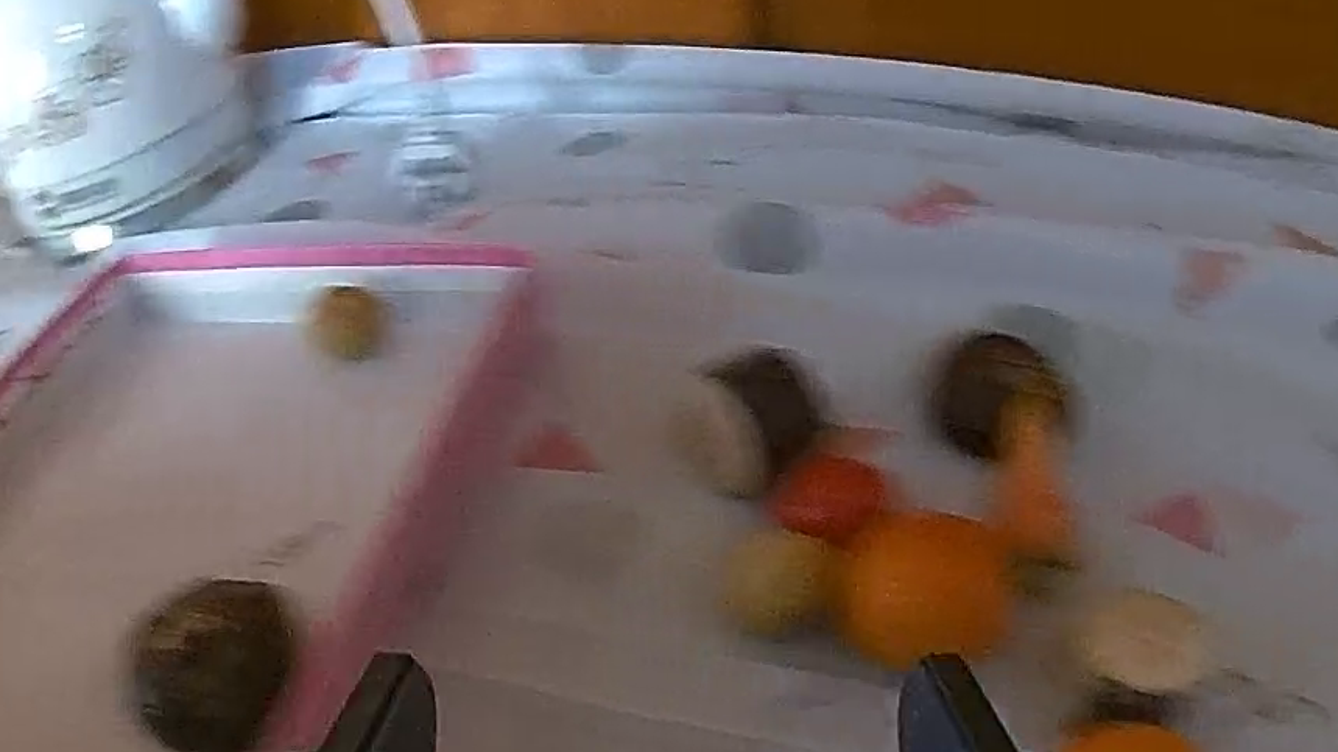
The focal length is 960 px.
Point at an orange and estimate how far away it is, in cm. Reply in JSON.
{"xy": [922, 587], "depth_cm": 20.0}
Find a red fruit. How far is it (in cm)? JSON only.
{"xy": [827, 495], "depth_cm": 23.5}
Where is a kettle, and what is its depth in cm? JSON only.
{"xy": [109, 109], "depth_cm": 39.6}
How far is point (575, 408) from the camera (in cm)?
29.6
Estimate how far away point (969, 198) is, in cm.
36.6
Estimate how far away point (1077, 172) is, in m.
0.375
